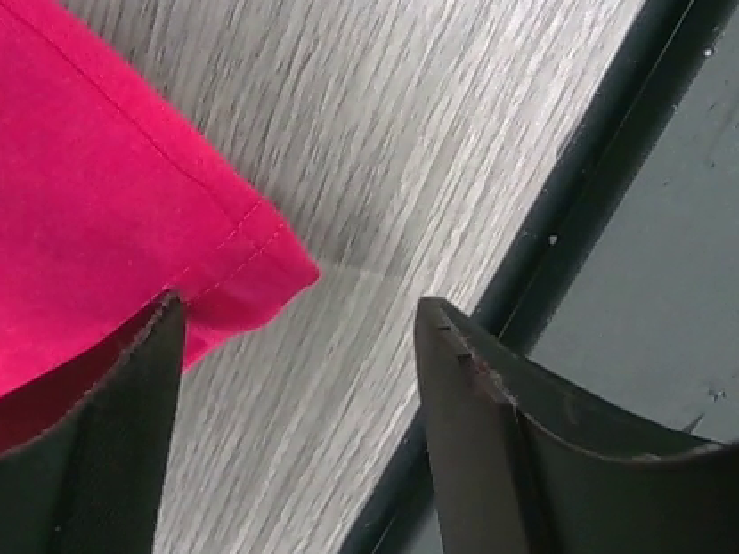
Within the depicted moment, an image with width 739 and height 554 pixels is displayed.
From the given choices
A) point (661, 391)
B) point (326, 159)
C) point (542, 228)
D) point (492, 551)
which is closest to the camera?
point (492, 551)

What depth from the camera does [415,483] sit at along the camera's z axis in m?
0.20

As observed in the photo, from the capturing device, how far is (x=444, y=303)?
142mm

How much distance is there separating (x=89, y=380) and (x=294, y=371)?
0.08 m

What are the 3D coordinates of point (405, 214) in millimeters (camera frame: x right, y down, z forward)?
(8, -14, 155)

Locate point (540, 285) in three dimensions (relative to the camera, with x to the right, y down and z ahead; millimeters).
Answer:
(42, 2, 176)

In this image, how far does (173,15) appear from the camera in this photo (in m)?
0.12

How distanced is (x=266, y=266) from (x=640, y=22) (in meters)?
0.09

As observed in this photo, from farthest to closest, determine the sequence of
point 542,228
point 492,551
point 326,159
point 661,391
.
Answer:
point 661,391, point 542,228, point 326,159, point 492,551

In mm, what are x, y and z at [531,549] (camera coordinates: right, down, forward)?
(17, 28, 76)

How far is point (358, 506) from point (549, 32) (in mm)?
133

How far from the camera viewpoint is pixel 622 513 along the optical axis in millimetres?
56

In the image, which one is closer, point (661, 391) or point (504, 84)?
point (504, 84)

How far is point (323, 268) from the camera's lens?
15.7 cm

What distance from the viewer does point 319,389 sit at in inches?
6.87

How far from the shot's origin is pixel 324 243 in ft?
0.51

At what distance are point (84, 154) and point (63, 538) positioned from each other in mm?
80

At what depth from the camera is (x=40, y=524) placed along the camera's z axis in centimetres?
6.5

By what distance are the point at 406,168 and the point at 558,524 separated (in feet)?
0.31

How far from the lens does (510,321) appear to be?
7.07 inches

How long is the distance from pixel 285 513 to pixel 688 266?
0.12 m

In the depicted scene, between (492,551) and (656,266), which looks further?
(656,266)

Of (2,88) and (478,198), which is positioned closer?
(2,88)
